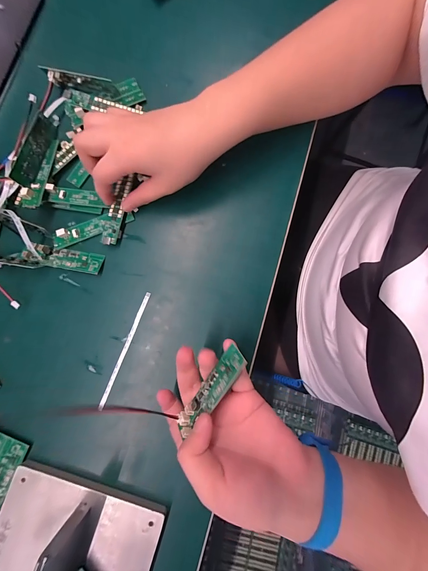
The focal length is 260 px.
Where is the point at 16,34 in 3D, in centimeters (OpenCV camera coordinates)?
(-22.6, -28.9, 29.7)

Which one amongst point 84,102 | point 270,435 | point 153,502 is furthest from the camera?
point 84,102

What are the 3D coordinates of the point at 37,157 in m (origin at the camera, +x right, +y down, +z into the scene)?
(-0.181, -0.133, 0.272)

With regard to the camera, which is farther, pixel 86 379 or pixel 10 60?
pixel 10 60

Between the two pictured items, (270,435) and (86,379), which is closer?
(270,435)

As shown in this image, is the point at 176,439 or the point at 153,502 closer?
the point at 176,439

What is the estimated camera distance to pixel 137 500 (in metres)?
0.248

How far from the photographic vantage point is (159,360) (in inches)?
10.30

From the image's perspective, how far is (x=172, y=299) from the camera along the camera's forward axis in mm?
266

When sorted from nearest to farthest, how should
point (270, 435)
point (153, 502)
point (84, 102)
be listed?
point (270, 435)
point (153, 502)
point (84, 102)

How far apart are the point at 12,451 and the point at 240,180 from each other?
0.340 m

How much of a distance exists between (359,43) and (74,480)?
46.1 cm

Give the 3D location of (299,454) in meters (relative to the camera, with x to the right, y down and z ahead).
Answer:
(0.064, 0.125, 0.198)

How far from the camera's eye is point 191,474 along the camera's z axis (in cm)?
17.6

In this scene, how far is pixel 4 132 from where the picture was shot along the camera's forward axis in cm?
28.8

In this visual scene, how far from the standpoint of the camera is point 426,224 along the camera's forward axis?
0.606 ft

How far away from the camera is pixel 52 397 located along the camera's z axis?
0.264 meters

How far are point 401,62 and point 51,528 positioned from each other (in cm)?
53.0

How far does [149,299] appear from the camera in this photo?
267 mm

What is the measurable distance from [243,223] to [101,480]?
282 mm

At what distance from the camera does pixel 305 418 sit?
0.563 m

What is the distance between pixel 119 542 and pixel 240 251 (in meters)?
0.282

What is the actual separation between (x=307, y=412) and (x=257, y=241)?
1.528 ft
